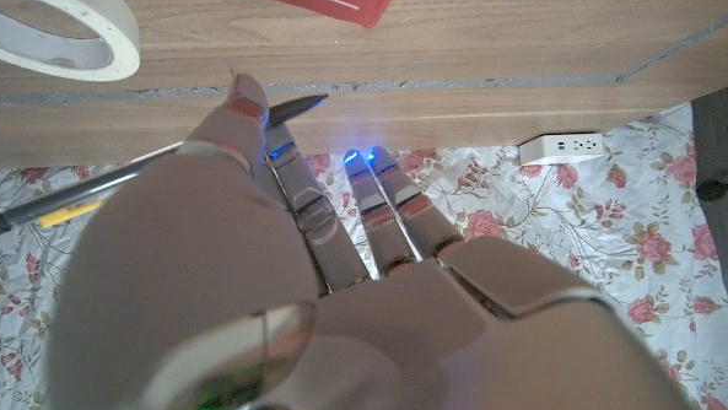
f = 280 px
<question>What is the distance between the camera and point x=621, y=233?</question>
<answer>24.7 inches</answer>
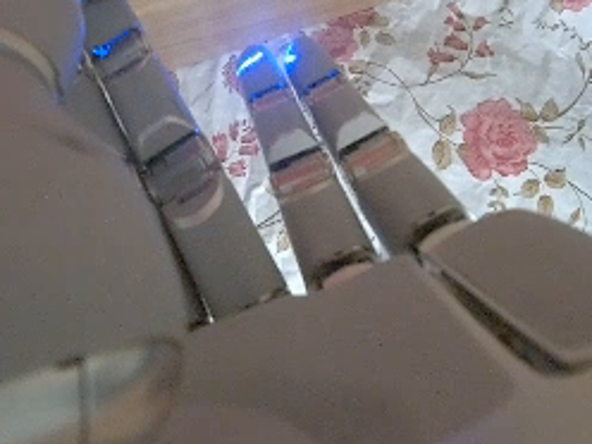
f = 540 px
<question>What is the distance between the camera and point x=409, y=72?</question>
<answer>23.0 inches</answer>
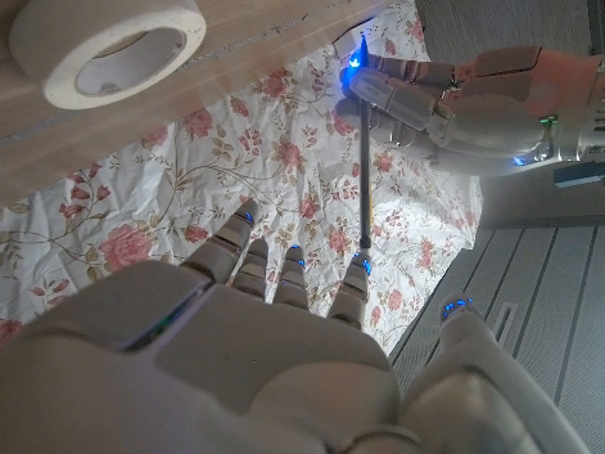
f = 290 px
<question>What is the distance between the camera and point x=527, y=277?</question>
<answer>64.7 inches</answer>
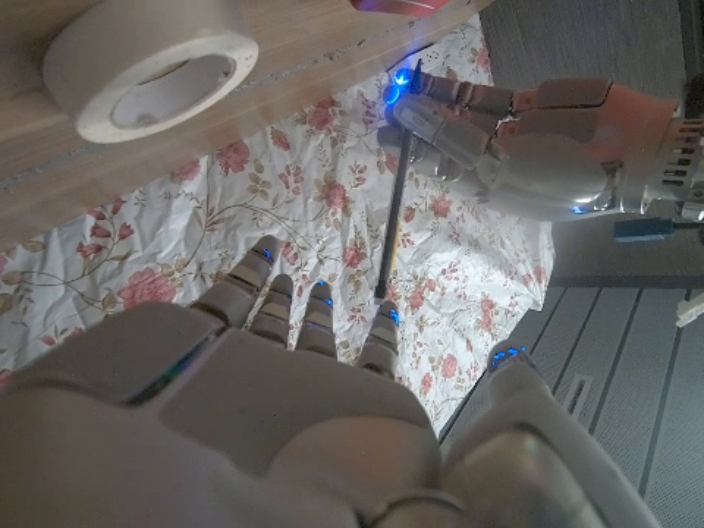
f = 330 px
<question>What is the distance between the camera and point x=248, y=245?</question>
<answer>23.9 inches</answer>
